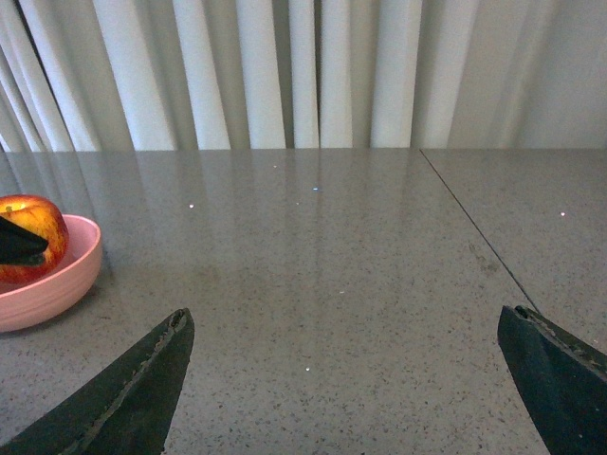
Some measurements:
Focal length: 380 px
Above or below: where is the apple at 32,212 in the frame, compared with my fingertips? above
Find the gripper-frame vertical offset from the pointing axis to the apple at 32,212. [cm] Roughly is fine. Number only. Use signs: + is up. -7
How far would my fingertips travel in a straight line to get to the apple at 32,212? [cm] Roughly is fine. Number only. 30
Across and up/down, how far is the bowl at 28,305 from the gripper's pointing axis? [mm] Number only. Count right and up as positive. [-216, -120]
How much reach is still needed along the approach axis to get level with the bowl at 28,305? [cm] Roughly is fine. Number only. 14
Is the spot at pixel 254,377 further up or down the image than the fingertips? down
